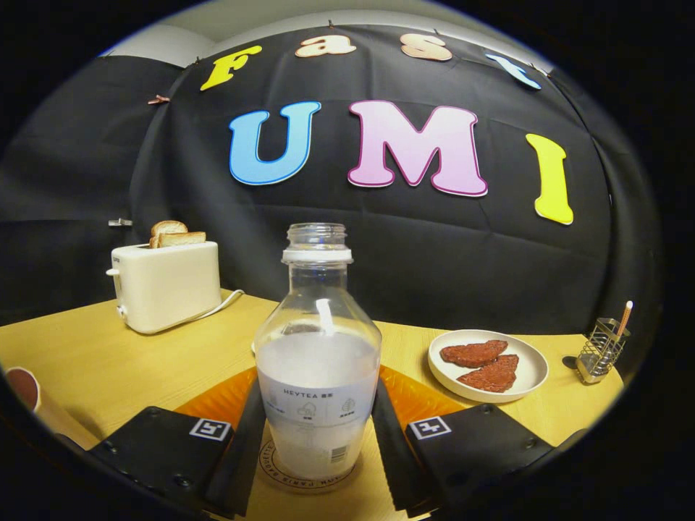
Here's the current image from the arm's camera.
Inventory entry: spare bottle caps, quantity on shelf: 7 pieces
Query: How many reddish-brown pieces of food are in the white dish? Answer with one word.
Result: Two
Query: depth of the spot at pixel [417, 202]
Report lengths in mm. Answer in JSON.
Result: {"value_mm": 508}
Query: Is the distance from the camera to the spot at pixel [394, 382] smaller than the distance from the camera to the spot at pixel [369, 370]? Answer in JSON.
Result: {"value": false}
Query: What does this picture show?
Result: A gripper is around a clear plastic bottle on a wooden table, with a toaster, a dish of food and a wire holder nearby, in front of a dark cloth with large letters on it.
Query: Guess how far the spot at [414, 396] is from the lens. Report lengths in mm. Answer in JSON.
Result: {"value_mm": 96}
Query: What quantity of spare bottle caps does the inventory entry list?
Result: The entry lists 7 pieces.
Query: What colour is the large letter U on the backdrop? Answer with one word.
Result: Blue
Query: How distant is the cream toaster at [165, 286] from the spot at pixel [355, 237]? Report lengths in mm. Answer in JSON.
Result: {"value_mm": 414}
